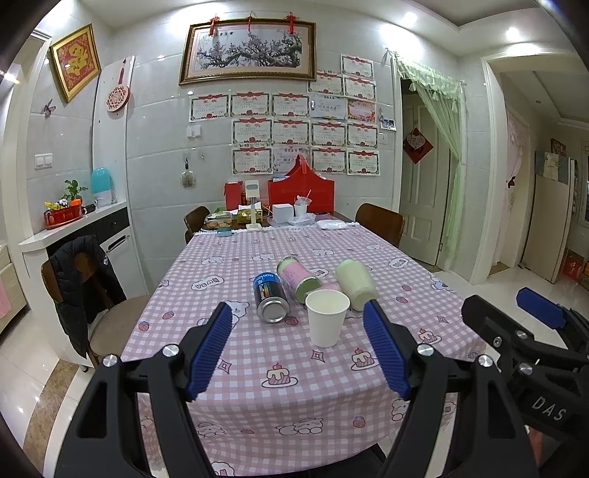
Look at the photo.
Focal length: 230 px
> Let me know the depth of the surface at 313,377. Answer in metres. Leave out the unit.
0.31
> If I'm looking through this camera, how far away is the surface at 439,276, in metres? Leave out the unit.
2.10
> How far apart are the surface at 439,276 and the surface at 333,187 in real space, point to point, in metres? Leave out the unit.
1.64
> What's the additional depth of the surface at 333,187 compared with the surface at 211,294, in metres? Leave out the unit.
0.89
